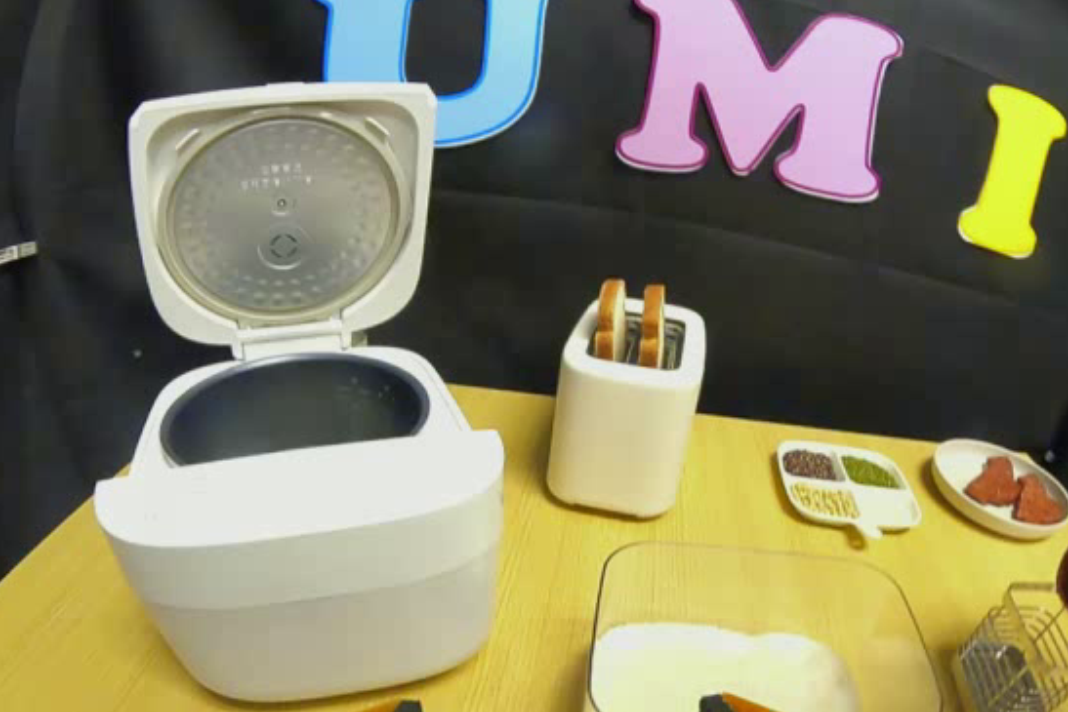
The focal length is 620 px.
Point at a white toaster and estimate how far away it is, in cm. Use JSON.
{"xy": [629, 406], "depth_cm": 51.7}
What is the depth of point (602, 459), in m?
0.555
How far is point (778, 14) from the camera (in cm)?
56.9
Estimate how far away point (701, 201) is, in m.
0.718
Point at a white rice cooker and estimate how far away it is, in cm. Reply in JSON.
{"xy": [299, 545], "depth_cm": 27.3}
